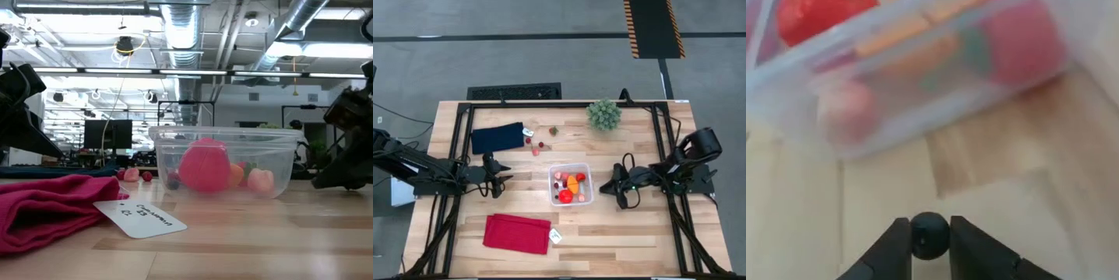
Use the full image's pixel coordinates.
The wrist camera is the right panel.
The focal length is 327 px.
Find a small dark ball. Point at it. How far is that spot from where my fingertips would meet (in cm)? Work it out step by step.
Where the fingertips would meet: pixel (930, 228), depth ≈ 10.9 cm
Small dark ball: pixel (929, 233), depth ≈ 10.2 cm
Forward = object depth − fingertip depth = 10.2 − 10.9 = -0.7 cm
Right of the fingertips ≈ -0.1 cm
Down from the fingertips ≈ 0.0 cm
Distance = √(forward² + right² + down²) = √((-0.7)² + (-0.1)² + 0.0²) = 0.7 cm
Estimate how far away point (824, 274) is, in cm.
13.4
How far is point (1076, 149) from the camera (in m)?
0.125
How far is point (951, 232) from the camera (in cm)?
9.5
